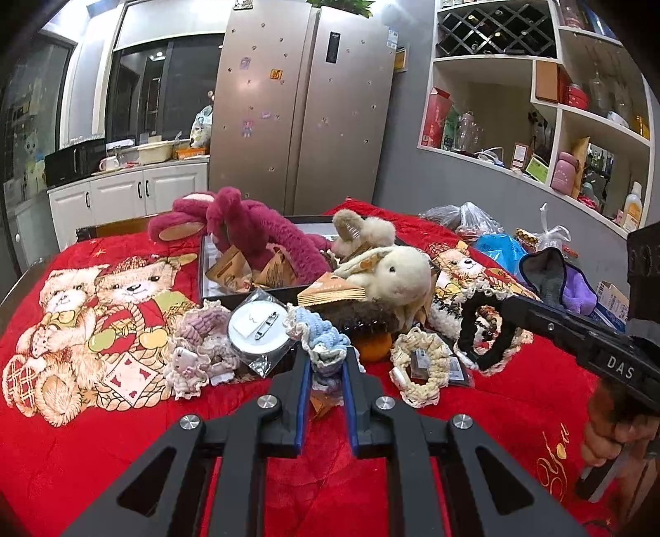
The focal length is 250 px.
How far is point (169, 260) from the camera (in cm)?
33.7
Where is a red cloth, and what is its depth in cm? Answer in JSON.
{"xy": [324, 493], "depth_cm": 12.5}
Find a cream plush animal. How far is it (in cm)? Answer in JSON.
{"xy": [395, 274], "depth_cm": 21.6}
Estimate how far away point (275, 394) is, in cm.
8.7
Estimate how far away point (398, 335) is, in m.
0.25
